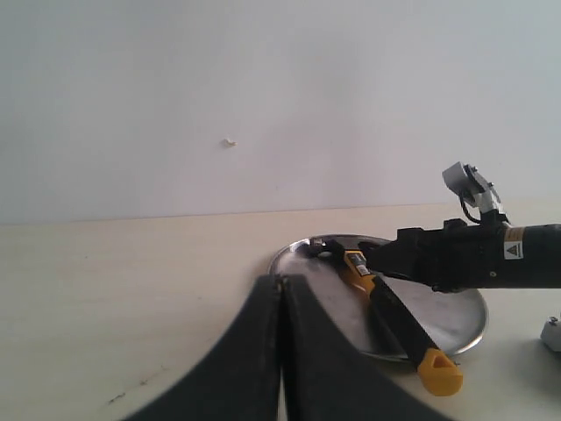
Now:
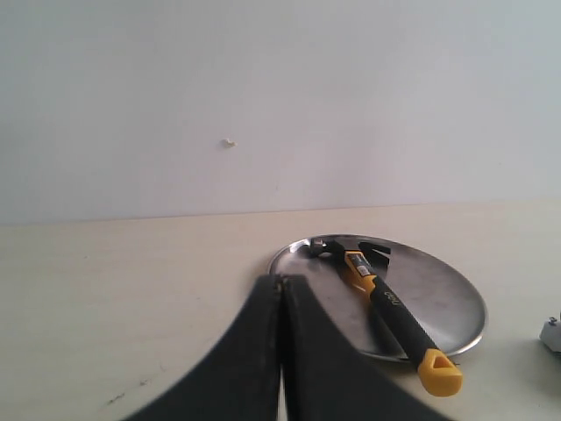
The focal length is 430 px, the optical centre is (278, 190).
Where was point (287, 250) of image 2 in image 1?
[287, 250]
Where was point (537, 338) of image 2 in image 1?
[538, 337]
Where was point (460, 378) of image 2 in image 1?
[461, 378]
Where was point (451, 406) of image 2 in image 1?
[452, 406]
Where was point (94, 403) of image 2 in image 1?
[93, 403]
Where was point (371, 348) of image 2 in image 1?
[371, 348]
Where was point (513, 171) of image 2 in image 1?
[512, 171]
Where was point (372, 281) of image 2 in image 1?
[372, 280]
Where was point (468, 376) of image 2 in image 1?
[469, 376]
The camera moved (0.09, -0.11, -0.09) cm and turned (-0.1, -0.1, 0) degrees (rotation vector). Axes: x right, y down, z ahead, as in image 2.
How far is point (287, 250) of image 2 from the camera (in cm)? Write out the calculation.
Same point in image 1: (287, 250)
Lens distortion: small
Corrected for the turn = (287, 250) rotated by (0.1, 0.1, 0) degrees = (288, 249)
Disparity in x = 288 − 287 = 1 px, too small to triangulate
Estimated depth ≈ 60.5 cm
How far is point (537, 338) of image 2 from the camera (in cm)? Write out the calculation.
Same point in image 1: (538, 337)
Lens distortion: small
Corrected for the turn = (538, 337) rotated by (0.1, 0.1, 0) degrees = (539, 336)
Disparity in x = 539 − 537 = 2 px, too small to triangulate
Estimated depth ≈ 48.2 cm
